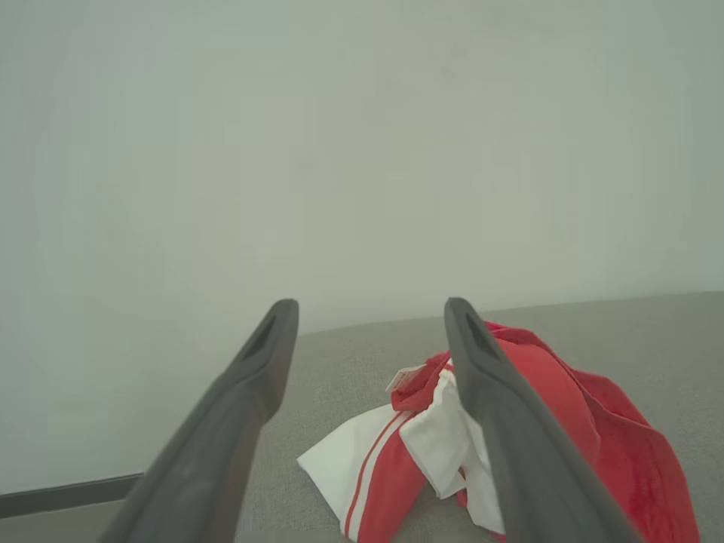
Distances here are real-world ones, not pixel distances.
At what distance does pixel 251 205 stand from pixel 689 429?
1.760ft

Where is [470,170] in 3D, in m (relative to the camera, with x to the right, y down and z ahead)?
(0.154, -0.141, 0.517)

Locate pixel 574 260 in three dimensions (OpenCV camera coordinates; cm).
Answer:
(36.9, -2.0, 61.2)

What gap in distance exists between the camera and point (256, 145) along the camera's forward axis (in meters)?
0.456

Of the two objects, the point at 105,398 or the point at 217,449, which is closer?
the point at 217,449

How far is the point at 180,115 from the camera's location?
429mm

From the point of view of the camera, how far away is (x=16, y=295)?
0.461m

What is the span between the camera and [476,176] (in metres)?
0.521

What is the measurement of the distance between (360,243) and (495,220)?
21.1 centimetres

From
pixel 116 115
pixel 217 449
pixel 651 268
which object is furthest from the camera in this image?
pixel 651 268

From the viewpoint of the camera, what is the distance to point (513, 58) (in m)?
0.469

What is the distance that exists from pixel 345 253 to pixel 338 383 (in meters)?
0.213

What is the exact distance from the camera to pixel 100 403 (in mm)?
542

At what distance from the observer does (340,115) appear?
462 millimetres

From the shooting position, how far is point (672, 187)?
598 millimetres

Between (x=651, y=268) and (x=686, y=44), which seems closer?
(x=686, y=44)

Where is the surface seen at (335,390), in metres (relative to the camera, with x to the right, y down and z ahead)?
(-0.026, 0.119, 0.361)

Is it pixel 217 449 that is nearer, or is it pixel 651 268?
pixel 217 449

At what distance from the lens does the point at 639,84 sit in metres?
0.513

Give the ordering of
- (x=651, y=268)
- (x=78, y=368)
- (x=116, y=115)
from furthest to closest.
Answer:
1. (x=651, y=268)
2. (x=78, y=368)
3. (x=116, y=115)

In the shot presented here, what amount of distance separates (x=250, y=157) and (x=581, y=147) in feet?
1.544

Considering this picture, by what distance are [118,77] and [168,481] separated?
0.476 meters

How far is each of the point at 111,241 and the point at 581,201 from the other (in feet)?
2.196
